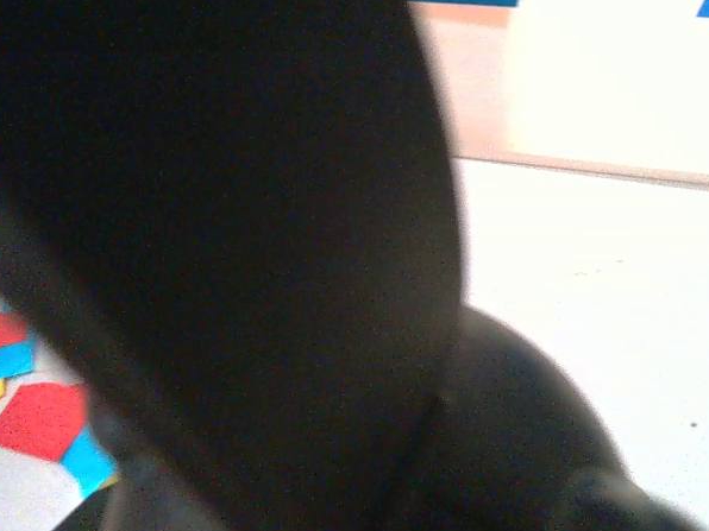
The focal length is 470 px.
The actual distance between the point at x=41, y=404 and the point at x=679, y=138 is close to 0.530 meters.
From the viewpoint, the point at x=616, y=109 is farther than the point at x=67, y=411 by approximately 0.101 meters.
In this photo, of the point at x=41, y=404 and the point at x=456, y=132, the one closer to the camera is the point at x=41, y=404.
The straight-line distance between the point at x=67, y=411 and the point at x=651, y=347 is 0.376 meters.
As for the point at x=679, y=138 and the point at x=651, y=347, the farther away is the point at x=679, y=138.
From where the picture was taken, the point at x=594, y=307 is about 0.326 meters away.
